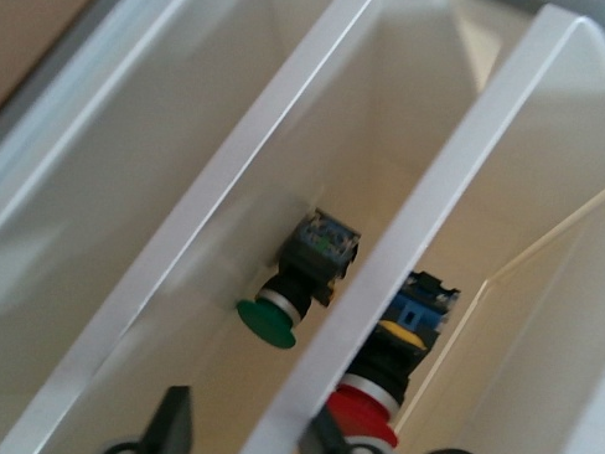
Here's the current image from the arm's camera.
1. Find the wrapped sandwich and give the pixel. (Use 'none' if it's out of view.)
none
2. At what distance from the camera does point (13, 283) appear?
around 20.0 centimetres
3. how far away is point (135, 173) from point (221, 285)
around 6.9 centimetres
